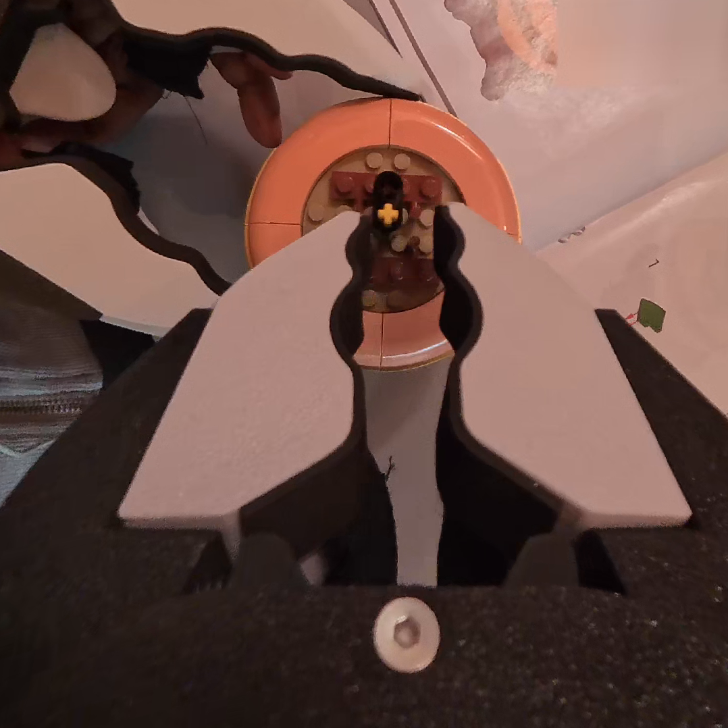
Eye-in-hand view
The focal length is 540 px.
The distance between the camera and the spot at (591,375) comes out to 80 millimetres.
The estimated distance from the yellow-tipped stem seen at (386,212) to the pot seen at (464,144) is 35 millimetres.
The distance from the spot at (541,198) to the spot at (184,375) is 181 millimetres.
The depth of the open instruction booklet seen at (675,312) is 221 millimetres.
Relative to the camera, the pot seen at (464,144) sits at a depth of 146 millimetres.
